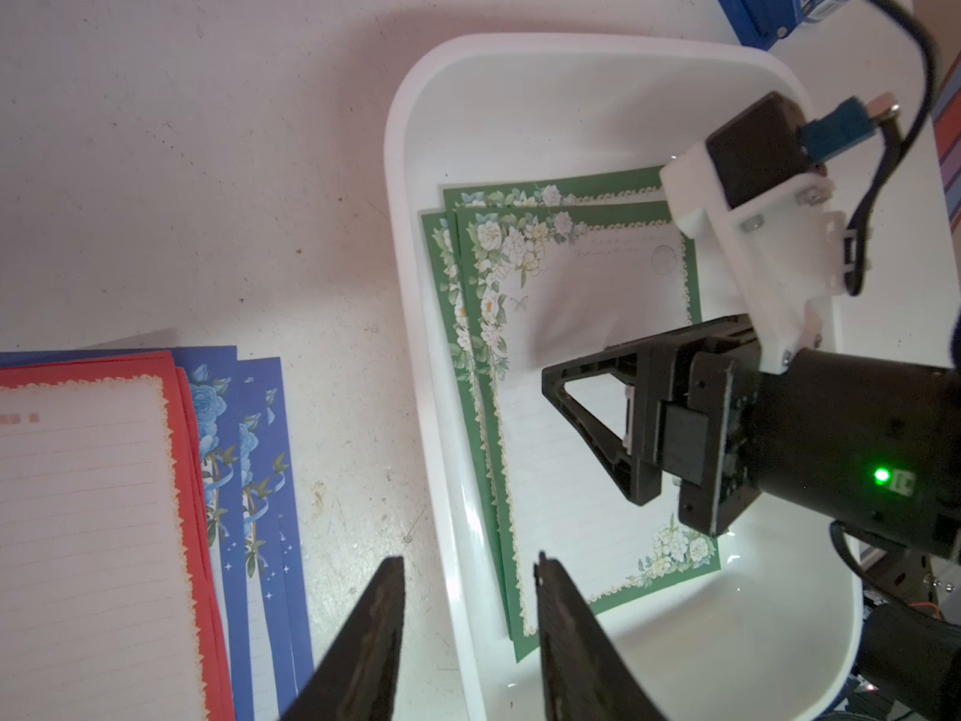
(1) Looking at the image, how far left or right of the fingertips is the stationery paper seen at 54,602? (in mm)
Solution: 187mm left
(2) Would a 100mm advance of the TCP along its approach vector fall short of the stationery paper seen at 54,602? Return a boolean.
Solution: false
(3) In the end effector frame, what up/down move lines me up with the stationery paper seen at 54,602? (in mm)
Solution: 88mm down
